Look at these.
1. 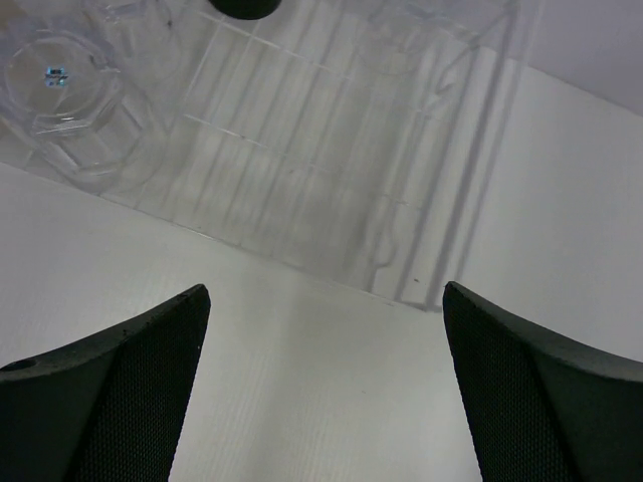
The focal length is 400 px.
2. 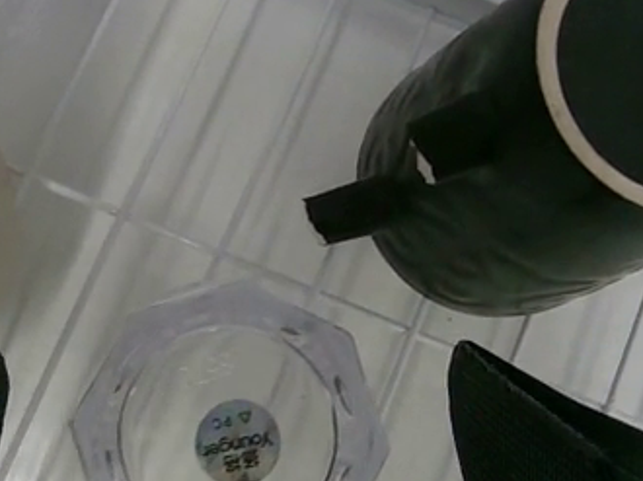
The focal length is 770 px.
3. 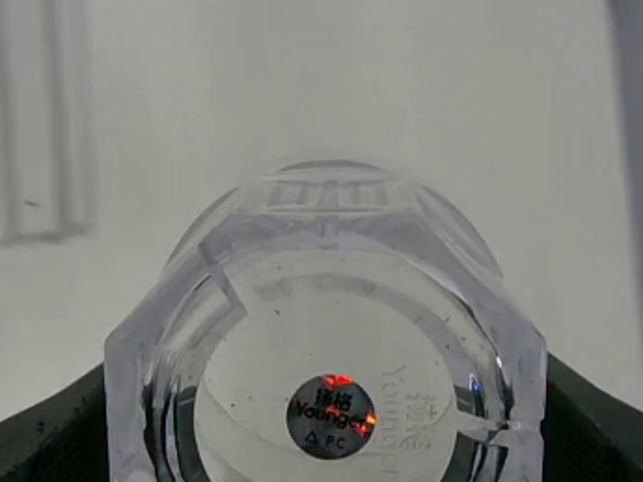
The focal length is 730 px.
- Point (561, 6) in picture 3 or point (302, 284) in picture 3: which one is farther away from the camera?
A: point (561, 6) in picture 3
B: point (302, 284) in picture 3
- A: point (561, 6) in picture 3
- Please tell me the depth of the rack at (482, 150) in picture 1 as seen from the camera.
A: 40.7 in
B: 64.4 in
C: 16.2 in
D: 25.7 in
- C: 16.2 in
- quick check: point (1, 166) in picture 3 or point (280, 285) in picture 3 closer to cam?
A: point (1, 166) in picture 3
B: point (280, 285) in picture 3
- B: point (280, 285) in picture 3
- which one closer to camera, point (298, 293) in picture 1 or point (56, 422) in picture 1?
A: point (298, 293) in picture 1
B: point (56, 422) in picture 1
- B: point (56, 422) in picture 1
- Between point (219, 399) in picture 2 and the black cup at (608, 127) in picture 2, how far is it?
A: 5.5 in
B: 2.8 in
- A: 5.5 in
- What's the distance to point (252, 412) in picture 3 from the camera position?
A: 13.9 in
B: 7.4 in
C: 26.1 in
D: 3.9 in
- D: 3.9 in
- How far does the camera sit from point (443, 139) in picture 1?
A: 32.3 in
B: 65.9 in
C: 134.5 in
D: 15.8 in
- D: 15.8 in
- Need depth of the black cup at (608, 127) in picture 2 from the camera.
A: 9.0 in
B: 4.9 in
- B: 4.9 in
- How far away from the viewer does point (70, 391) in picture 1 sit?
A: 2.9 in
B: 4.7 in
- A: 2.9 in
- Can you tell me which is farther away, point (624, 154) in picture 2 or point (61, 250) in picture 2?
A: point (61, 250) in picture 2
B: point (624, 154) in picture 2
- A: point (61, 250) in picture 2
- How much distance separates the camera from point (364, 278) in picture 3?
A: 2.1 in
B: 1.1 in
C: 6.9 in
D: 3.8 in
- D: 3.8 in
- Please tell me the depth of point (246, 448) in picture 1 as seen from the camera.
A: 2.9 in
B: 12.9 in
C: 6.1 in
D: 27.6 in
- B: 12.9 in
